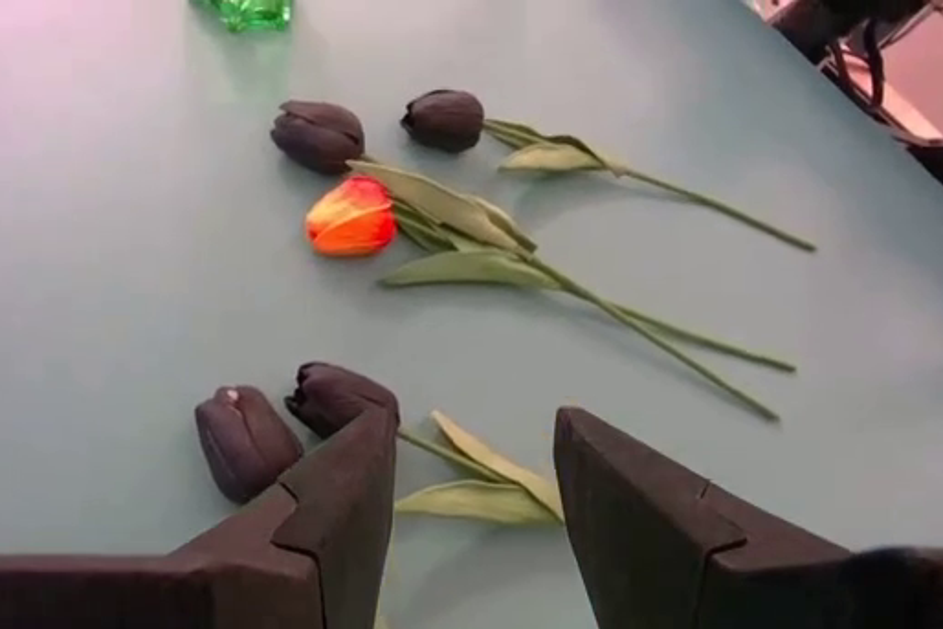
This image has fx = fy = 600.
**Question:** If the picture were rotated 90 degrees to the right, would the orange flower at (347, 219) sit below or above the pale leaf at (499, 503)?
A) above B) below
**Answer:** A) above

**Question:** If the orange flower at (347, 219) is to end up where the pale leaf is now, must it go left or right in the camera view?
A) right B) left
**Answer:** A) right

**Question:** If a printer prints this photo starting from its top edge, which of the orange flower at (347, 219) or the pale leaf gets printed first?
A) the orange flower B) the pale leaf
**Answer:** A) the orange flower

